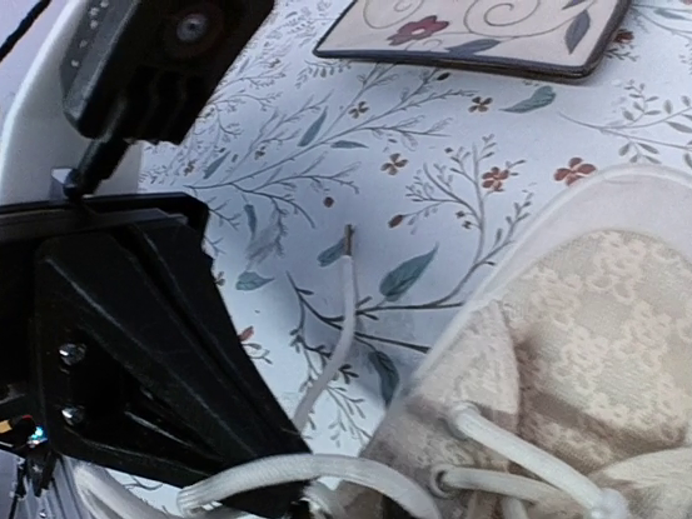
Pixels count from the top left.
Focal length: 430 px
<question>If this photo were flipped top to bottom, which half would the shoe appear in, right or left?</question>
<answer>right</answer>
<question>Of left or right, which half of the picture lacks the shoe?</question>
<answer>left</answer>
